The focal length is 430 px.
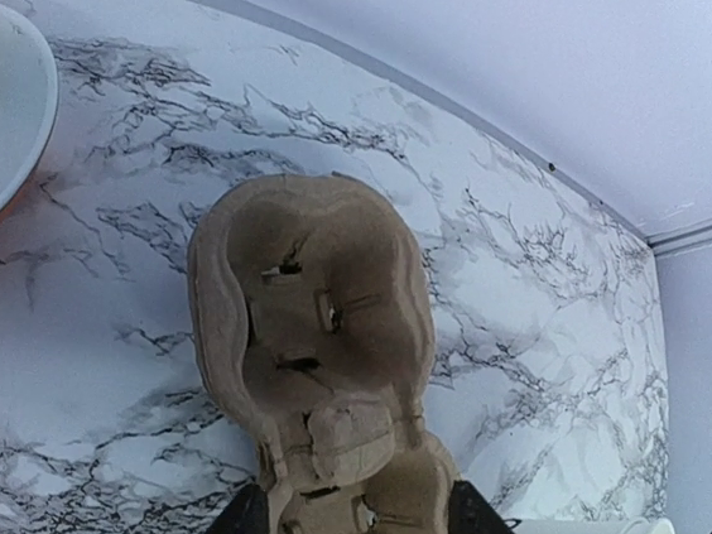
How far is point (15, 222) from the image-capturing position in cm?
15.1

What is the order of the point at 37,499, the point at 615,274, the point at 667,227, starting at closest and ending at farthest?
the point at 37,499
the point at 615,274
the point at 667,227

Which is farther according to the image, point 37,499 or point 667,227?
point 667,227

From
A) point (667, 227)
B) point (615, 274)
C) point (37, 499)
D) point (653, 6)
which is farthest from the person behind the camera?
point (667, 227)

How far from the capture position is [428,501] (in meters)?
0.175

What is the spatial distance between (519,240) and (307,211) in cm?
23.4

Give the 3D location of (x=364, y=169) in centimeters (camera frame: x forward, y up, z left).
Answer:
(27.0, 6.2, -0.5)

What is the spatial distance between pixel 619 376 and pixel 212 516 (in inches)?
17.19

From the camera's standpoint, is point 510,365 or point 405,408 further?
point 510,365

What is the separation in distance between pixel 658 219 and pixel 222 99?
638mm

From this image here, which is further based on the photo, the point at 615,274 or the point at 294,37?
the point at 615,274

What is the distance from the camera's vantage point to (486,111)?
1.268 ft

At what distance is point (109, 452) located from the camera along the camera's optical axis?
0.497 feet

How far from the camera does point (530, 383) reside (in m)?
0.312

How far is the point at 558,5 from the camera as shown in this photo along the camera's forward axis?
0.259 metres

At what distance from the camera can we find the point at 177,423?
0.172m

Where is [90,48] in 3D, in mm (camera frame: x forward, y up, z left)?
(186, 124, 148)

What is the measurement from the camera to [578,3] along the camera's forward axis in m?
0.252

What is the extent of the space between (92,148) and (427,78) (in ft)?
0.908

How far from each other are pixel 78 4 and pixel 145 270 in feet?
0.573

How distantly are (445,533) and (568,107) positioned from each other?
38.6 cm

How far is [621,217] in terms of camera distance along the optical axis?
0.538 m

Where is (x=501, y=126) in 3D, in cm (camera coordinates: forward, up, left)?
(40.6, 14.4, -14.9)
